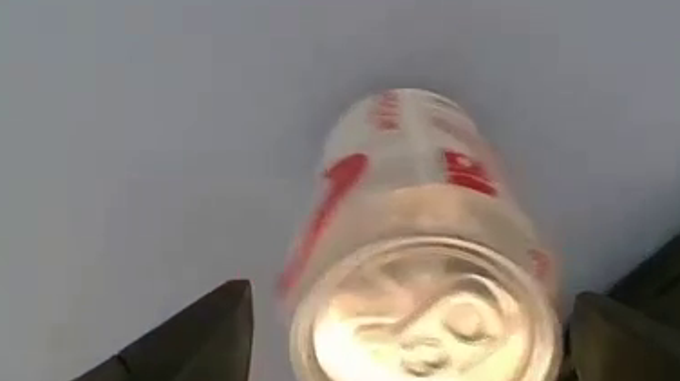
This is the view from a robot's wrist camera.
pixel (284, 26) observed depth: 21.7 cm.
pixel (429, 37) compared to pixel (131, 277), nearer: Pixel (429, 37).
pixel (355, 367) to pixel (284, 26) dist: 13.0 cm.
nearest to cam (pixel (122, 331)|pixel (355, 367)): Pixel (355, 367).
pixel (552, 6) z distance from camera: 20.7 cm.
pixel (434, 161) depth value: 15.9 cm.
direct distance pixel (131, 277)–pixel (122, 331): 3.0 cm.
